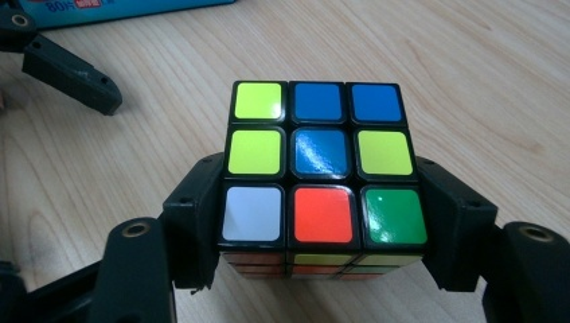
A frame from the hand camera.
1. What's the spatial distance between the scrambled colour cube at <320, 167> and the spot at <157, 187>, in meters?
0.09 meters
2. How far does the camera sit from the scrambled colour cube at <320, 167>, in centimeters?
8 centimeters
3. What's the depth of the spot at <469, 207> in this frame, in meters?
0.07 meters
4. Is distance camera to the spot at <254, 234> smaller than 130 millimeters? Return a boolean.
true
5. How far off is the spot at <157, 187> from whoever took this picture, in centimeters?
14 centimeters
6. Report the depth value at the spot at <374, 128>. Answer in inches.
3 inches
